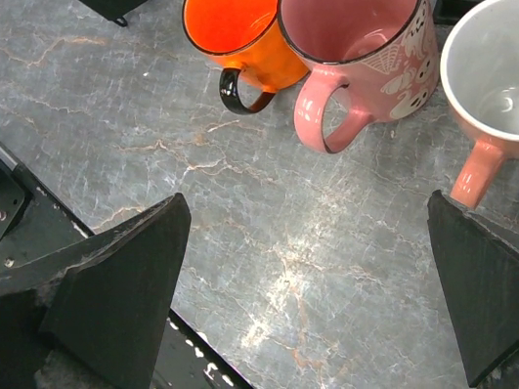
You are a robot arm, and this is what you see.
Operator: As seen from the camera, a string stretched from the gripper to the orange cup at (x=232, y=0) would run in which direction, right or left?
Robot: left
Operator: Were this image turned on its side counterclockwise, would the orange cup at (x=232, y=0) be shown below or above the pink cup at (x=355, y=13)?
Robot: below
